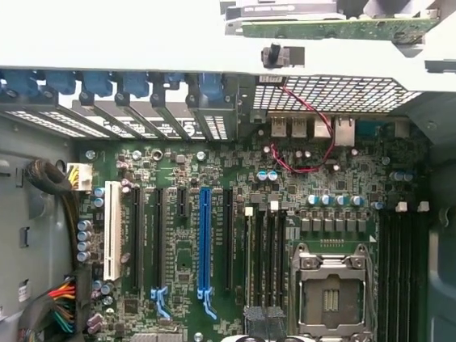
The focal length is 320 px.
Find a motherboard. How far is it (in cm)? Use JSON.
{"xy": [204, 238], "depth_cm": 28.8}
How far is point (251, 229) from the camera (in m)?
0.27
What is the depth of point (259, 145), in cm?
29.5
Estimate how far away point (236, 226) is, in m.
0.29
